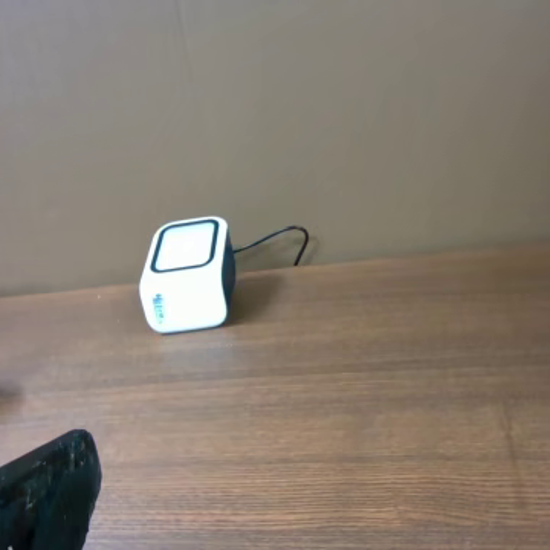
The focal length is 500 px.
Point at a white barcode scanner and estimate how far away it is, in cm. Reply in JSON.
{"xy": [191, 272], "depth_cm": 51.9}
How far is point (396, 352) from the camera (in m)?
0.44
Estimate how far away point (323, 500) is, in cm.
31.2
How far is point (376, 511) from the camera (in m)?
0.30
